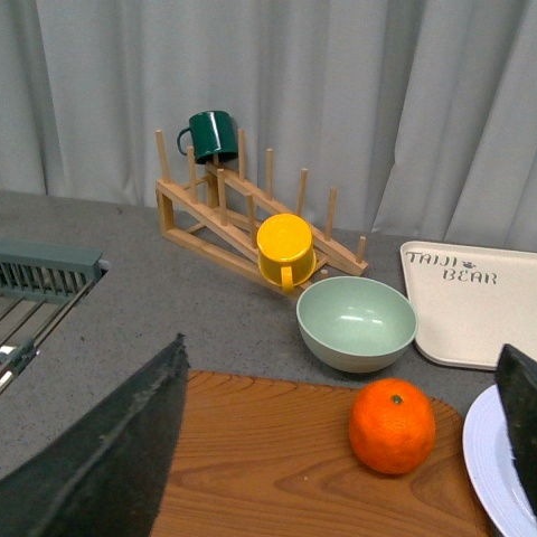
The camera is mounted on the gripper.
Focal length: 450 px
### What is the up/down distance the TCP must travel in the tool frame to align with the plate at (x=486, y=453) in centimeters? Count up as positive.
-27.2

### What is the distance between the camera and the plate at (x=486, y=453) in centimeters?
40.0

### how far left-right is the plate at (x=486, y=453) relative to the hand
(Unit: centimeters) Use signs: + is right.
+16.1

